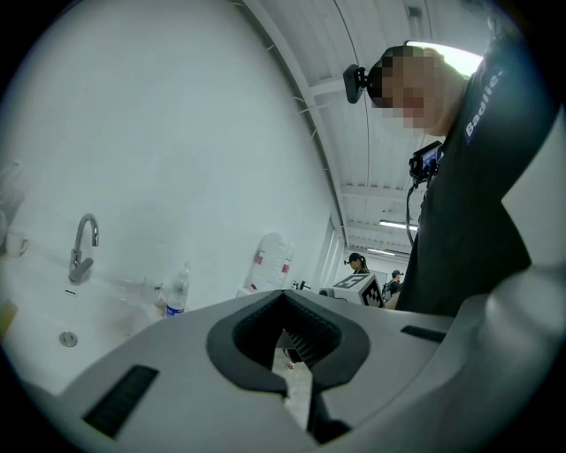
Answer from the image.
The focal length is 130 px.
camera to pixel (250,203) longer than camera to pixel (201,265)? yes
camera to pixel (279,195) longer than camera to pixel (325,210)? no
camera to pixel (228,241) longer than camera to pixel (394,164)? no
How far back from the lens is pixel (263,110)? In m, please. 0.886m
